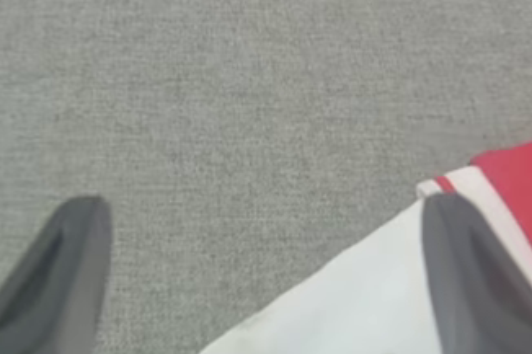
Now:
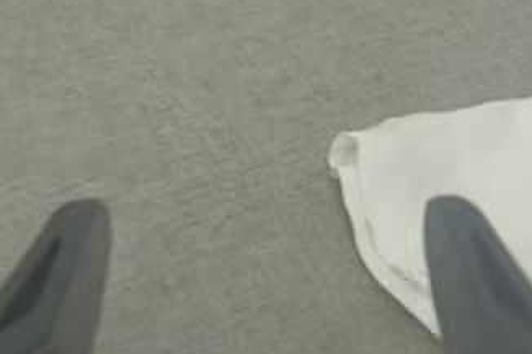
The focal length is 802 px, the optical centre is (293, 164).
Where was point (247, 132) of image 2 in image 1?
out of view
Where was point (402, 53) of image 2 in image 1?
out of view
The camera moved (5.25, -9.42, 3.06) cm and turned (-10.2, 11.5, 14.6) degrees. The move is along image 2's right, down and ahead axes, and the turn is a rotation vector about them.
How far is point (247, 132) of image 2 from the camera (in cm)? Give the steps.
Same point in image 1: out of view, so can't triangulate
Estimated depth: about 23.6 cm
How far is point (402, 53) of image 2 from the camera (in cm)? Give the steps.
Same point in image 1: out of view, so can't triangulate
Estimated depth: about 25.9 cm
